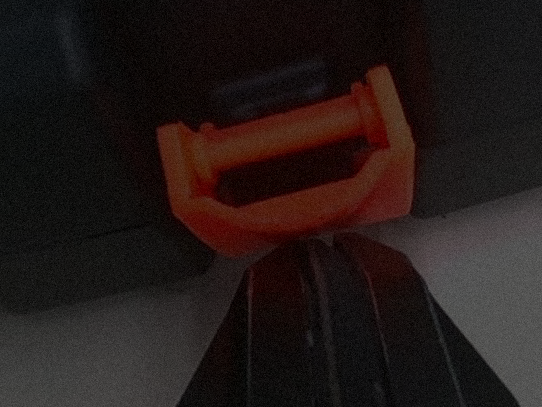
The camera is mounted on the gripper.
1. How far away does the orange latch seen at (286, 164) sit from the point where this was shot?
Estimated at 7.6 centimetres.
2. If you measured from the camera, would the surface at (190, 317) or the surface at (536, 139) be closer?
The surface at (536, 139) is closer to the camera.
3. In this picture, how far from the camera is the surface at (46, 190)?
Looks like 7.5 centimetres.
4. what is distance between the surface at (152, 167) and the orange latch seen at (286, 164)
About 1.6 centimetres apart.
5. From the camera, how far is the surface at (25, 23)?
Roughly 6.4 centimetres.
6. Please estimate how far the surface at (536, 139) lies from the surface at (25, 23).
Roughly 6.4 centimetres.
